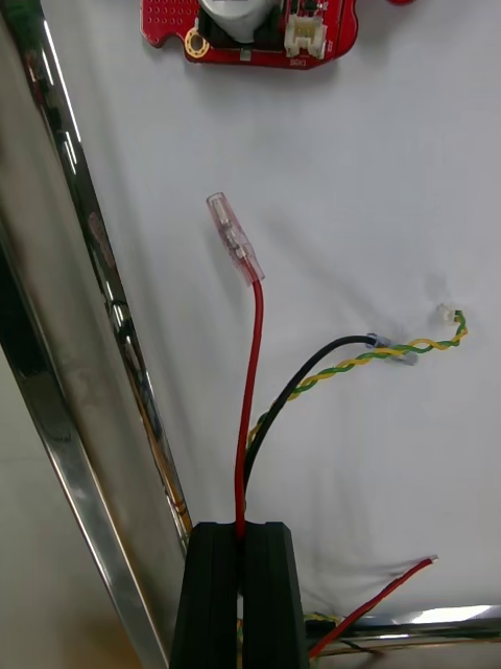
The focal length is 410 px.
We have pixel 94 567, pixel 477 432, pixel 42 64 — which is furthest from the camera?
pixel 94 567

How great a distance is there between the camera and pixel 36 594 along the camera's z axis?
0.19 meters

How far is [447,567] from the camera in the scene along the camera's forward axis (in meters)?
0.16

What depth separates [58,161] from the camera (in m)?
0.11

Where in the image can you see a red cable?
(246, 417)

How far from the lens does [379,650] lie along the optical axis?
6.57 inches

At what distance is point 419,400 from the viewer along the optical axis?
0.13 meters

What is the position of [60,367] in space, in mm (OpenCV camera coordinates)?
(-47, 9, 106)

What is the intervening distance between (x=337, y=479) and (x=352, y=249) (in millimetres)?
82

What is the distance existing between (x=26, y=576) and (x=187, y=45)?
0.21 metres

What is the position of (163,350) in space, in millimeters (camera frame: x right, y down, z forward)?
(-25, 5, 133)

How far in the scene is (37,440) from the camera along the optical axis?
6.01 inches

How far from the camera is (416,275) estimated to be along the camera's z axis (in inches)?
4.65

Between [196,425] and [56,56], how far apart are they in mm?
114

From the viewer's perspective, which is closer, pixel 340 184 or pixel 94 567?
pixel 340 184

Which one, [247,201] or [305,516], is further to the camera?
[305,516]

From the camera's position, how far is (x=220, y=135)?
10.8 cm

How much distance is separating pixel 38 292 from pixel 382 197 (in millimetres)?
93
